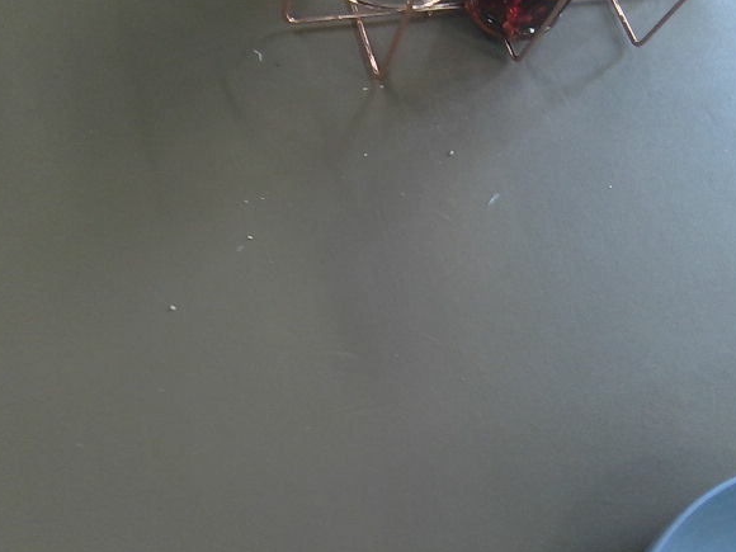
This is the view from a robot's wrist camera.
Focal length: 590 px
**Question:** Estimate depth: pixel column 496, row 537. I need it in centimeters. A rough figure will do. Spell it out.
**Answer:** Twenty-six centimetres.

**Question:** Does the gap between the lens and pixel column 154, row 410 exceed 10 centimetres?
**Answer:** Yes.

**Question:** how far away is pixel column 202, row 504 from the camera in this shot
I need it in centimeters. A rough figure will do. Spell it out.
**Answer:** Twenty-four centimetres.

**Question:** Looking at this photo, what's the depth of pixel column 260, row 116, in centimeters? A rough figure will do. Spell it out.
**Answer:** Thirty centimetres.

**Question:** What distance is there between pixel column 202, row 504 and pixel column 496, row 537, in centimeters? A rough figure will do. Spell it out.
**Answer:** Thirteen centimetres.

